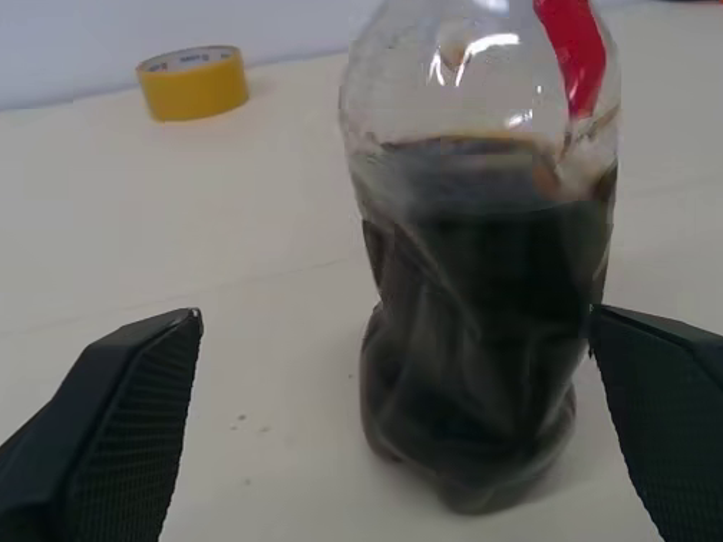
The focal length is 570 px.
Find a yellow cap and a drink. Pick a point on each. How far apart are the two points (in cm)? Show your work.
Yellow cap: pixel (200, 82), depth ~ 46.8 cm
Drink: pixel (489, 263), depth ~ 10.0 cm
Difference in the image plane ~ 21.2 cm
Depth difference = 46.8 - 10.0 = 36.8 cm
Straight-line distance = sqrt(difference in the image plane**2 + depth difference**2) = sqrt(21.2**2 + 36.8**2) = 42.5 cm
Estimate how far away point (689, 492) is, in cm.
7.3
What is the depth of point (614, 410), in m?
0.09
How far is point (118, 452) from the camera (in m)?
0.07
